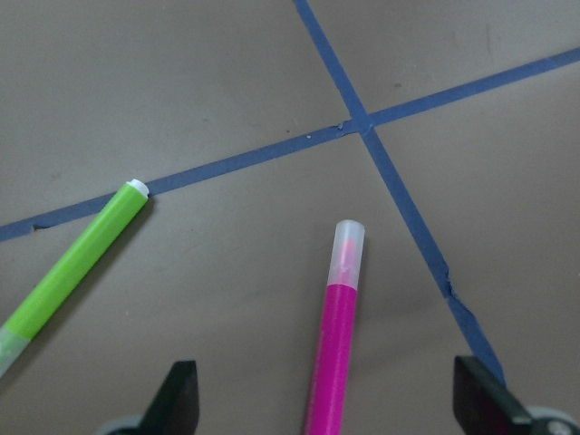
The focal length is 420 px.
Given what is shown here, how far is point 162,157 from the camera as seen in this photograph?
0.26 m

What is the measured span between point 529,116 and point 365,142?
0.340 feet

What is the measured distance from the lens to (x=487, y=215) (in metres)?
0.23

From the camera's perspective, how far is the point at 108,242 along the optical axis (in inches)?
9.00

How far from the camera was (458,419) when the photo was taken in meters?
0.14

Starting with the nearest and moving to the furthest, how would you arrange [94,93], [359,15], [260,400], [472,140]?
[260,400]
[472,140]
[94,93]
[359,15]

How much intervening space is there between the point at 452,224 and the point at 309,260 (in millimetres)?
82

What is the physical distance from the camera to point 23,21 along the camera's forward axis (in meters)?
0.31

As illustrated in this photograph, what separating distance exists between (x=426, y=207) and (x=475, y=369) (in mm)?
118

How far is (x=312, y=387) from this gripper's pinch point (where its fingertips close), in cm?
4.4

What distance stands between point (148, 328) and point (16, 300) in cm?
7.5

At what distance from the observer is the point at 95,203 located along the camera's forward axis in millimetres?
247

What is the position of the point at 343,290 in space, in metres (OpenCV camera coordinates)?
(0.025, 0.036, 0.208)

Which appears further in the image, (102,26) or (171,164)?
(102,26)

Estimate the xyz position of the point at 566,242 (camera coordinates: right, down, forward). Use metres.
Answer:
(0.148, 0.013, 0.226)

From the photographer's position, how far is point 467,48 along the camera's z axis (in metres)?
0.28

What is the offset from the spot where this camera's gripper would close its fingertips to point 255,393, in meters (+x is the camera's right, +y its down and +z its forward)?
(-0.029, 0.027, 0.041)

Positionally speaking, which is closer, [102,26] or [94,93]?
[94,93]

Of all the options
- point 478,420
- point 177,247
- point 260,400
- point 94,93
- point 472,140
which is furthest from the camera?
point 94,93

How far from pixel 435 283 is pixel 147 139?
0.625 feet

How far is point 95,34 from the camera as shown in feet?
1.00

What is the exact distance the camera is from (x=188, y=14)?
12.15 inches

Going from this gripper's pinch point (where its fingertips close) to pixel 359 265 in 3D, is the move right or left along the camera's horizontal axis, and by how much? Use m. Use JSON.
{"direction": "right", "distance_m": 0.023}

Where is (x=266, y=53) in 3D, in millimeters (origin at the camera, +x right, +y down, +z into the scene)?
(-17, -112, 290)

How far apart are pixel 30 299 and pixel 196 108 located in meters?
0.14

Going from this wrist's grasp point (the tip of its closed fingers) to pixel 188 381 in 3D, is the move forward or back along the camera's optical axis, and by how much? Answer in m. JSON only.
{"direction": "back", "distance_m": 0.028}

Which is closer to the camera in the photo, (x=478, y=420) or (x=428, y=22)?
(x=478, y=420)
